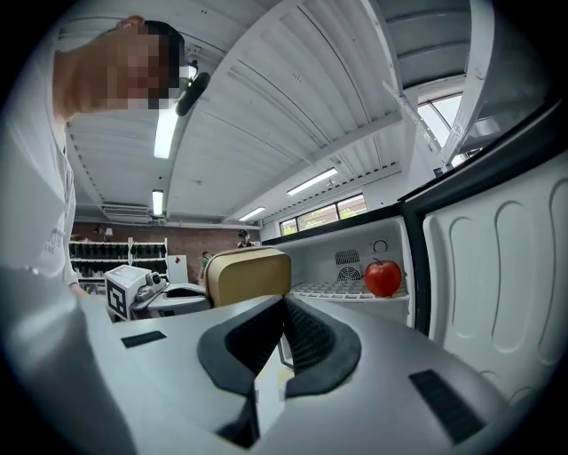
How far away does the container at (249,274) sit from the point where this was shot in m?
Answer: 0.2 metres
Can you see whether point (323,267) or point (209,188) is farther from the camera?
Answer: point (209,188)
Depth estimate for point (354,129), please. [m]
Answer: 1.7 metres
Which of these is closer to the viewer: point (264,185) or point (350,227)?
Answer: point (350,227)
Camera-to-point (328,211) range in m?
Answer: 4.0 metres
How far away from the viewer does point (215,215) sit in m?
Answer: 4.0 metres
